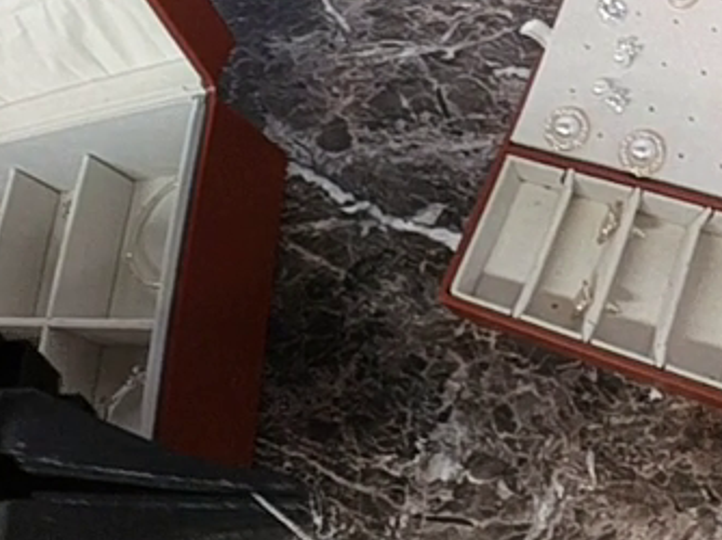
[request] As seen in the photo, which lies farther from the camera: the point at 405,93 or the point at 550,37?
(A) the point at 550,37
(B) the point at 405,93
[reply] (B) the point at 405,93
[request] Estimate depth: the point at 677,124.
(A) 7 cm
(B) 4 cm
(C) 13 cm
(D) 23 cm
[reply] (D) 23 cm
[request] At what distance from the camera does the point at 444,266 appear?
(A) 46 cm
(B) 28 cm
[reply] (B) 28 cm
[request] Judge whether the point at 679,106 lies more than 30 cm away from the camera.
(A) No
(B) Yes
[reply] (A) No
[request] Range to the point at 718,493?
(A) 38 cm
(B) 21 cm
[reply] (B) 21 cm
